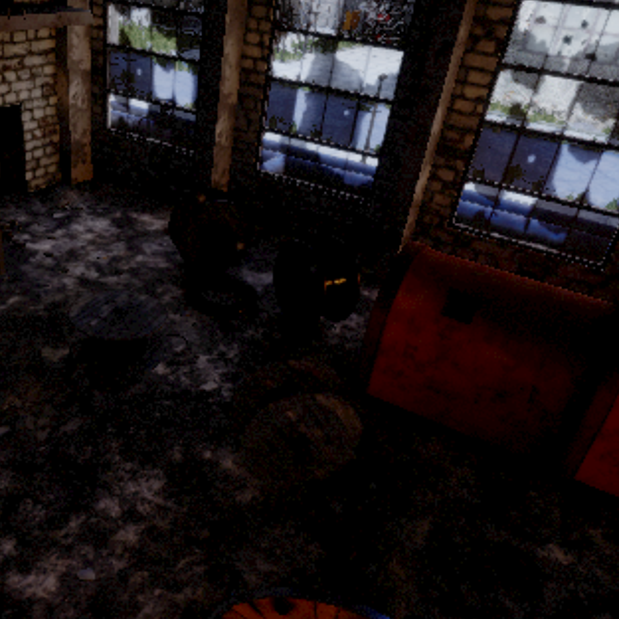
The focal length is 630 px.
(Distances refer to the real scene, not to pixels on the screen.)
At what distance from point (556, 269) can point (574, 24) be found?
4222 centimetres

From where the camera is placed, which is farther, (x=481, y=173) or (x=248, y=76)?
(x=481, y=173)

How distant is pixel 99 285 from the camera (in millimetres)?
11917

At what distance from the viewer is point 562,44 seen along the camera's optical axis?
4927 cm

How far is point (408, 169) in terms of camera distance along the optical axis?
41.2 ft

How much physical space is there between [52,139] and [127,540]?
39.6 ft

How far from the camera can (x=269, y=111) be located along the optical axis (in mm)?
28215

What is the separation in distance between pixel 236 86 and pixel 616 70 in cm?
2466

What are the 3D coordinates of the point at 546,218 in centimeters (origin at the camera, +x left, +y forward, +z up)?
(-557, 1691, 217)

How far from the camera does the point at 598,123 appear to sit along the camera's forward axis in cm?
3359

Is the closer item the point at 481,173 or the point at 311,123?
the point at 481,173

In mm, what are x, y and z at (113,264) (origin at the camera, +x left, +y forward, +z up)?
(4179, 12801, 941)

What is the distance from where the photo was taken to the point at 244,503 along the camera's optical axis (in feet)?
25.6

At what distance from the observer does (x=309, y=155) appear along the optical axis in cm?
1878

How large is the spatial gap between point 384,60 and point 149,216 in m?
34.6

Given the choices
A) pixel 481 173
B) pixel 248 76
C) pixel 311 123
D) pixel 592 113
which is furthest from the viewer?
pixel 592 113

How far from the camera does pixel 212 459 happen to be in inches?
329

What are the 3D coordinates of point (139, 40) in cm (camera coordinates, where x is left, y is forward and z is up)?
(1075, 3849, 1645)

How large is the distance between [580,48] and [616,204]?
32.2 meters

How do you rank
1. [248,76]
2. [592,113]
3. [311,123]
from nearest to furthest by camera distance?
[248,76]
[311,123]
[592,113]

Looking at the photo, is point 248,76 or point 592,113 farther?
point 592,113

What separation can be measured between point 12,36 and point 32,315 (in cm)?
708

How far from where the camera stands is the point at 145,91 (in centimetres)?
2839
